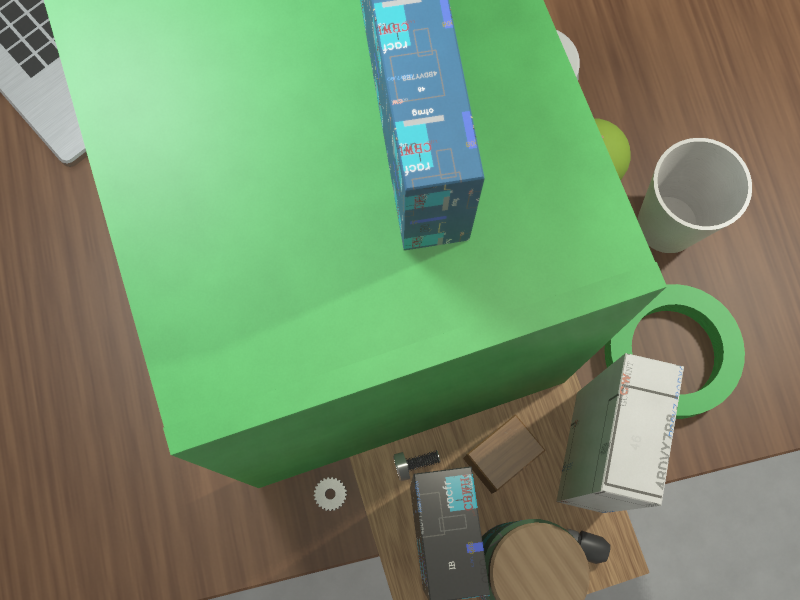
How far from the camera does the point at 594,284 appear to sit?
49.3 centimetres

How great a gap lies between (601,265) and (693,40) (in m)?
0.470

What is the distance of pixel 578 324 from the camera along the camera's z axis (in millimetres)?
514

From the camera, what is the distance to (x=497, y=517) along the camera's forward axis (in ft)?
2.519

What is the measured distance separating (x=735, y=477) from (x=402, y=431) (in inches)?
38.83

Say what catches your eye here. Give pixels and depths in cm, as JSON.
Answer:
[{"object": "cup", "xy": [693, 194], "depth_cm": 81.5}, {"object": "bolt", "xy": [413, 463], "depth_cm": 76.3}]

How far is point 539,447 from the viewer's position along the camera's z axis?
2.424 feet

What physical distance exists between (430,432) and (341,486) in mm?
86

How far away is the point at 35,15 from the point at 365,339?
56.8 cm

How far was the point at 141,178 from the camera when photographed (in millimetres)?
507

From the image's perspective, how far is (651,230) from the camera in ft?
2.596

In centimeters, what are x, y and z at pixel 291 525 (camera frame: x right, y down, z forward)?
(-8.8, 18.3, 76.6)

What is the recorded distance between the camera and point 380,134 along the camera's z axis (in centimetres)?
51.4

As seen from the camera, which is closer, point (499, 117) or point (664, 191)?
point (499, 117)

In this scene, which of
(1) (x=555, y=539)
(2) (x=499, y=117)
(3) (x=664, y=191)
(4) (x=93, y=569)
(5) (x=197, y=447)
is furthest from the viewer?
(3) (x=664, y=191)

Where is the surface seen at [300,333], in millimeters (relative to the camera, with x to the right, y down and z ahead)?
(-51, 17, 487)

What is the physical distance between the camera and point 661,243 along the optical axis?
80.0 centimetres

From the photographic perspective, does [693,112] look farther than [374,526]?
Yes
